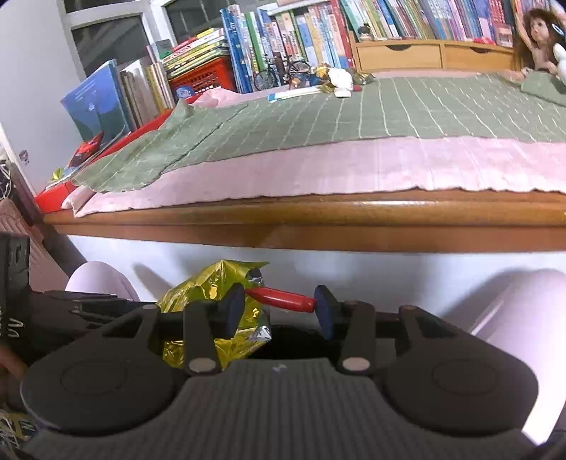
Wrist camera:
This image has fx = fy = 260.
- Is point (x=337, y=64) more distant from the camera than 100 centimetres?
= No.
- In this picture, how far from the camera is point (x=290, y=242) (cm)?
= 24
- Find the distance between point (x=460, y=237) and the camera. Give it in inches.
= 7
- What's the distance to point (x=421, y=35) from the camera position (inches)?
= 20
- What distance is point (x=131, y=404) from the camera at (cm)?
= 4
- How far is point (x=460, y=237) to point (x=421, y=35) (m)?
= 0.69
